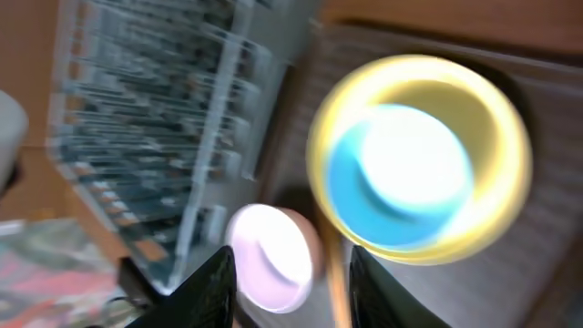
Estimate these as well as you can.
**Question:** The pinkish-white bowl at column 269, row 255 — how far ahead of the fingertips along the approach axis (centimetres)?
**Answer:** 23.3

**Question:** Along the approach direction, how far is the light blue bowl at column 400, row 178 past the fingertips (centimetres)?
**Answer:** 18.4

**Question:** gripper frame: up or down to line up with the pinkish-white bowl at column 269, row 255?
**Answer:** down

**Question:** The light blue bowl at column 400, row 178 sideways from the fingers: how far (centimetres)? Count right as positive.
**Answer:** 10.7

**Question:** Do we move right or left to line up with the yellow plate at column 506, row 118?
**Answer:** right

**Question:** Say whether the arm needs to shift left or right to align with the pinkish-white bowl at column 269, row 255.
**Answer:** left

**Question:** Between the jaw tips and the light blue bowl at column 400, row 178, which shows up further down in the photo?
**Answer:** the jaw tips

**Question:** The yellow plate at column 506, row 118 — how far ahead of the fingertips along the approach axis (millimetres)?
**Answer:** 155

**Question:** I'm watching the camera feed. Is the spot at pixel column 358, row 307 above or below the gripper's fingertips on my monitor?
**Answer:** below

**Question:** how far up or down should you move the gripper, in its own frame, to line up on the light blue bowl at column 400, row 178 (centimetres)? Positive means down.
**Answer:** 6.2

